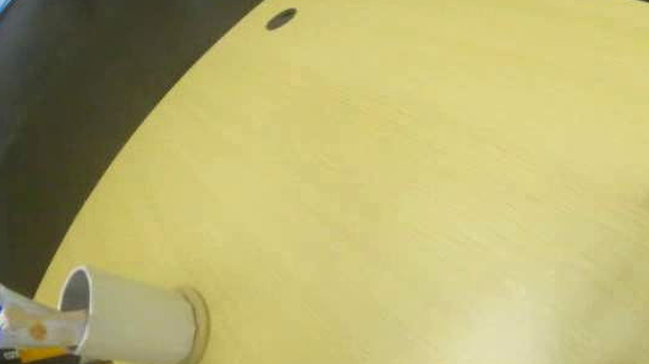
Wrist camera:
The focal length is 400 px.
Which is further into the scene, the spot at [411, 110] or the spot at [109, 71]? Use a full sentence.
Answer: Of the spot at [411, 110] and the spot at [109, 71], the more distant from the viewpoint is the spot at [109, 71].
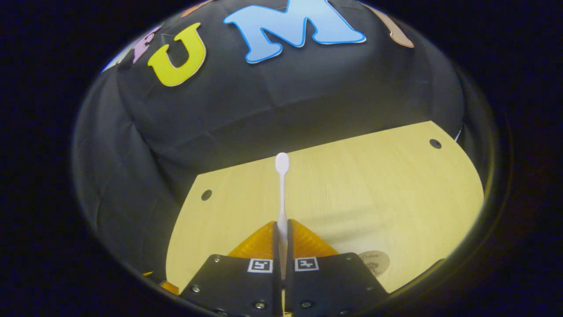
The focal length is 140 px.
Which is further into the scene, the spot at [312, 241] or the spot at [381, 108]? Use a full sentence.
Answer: Of the spot at [312, 241] and the spot at [381, 108], the more distant from the viewpoint is the spot at [381, 108].
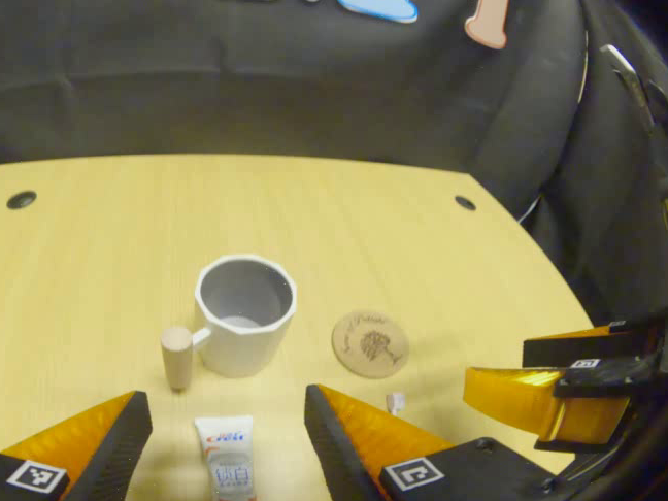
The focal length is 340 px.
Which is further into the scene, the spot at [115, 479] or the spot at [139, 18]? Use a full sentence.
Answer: Of the spot at [115, 479] and the spot at [139, 18], the more distant from the viewpoint is the spot at [139, 18].
